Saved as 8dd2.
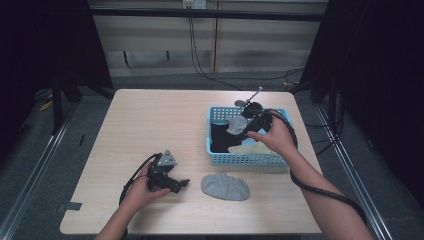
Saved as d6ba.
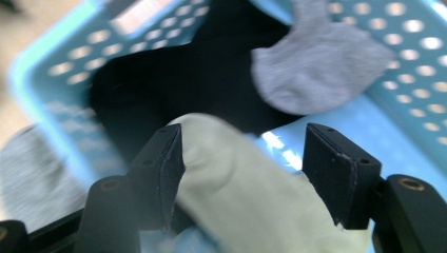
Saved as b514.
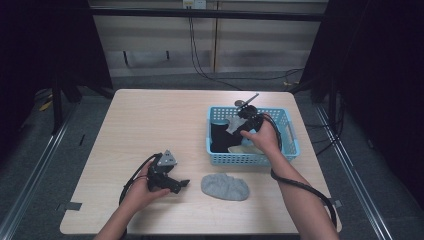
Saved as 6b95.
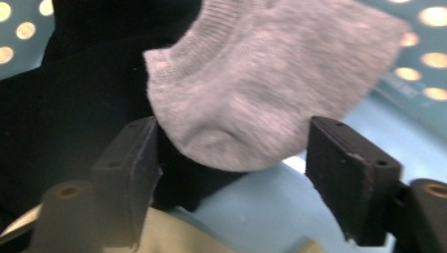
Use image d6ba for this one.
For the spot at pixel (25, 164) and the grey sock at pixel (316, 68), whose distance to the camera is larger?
The spot at pixel (25, 164)
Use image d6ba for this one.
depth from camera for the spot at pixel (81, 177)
11.7 centimeters
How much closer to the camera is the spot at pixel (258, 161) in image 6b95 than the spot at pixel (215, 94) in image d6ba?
9.5 centimeters
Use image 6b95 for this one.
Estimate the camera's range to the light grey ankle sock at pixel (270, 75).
9.7 centimeters
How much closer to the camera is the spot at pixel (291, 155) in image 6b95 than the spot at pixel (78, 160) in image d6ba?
2.6 centimeters
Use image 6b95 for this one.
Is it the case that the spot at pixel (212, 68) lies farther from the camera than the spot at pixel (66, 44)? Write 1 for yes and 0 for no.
0
